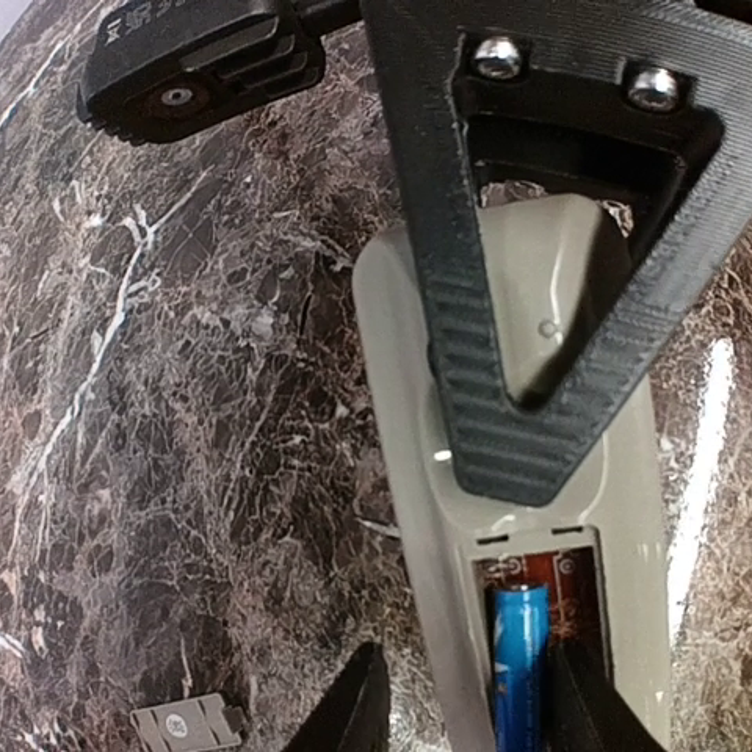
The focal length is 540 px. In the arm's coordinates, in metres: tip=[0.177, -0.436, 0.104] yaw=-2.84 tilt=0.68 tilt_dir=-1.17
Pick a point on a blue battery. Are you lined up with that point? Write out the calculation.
Blue battery: pixel (520, 607)
Where the gripper would land if lowered straight down: (469, 663)
Gap right in the picture ≈ 0.009 m
Gap up in the picture ≈ 0.013 m
Picture right, in the arm's axes = (cos(yaw), sin(yaw)) = (cos(-2.84), sin(-2.84)) = (-0.955, -0.297)
Picture up, in the arm's axes = (-sin(yaw), cos(yaw)) = (0.297, -0.955)
Move = gap right · picture right + gap up · picture up = 0.009 · (-0.955, -0.297) + 0.013 · (0.297, -0.955) = (-0.005, -0.015) m
Target = tip + move = (0.177, -0.436) + (-0.005, -0.015) = (0.172, -0.451) m
Distance to move = √((-0.005)² + (-0.015)²) = 0.016 m
Lined up (within 0.02 m)? 0.016 < 0.02, so yes
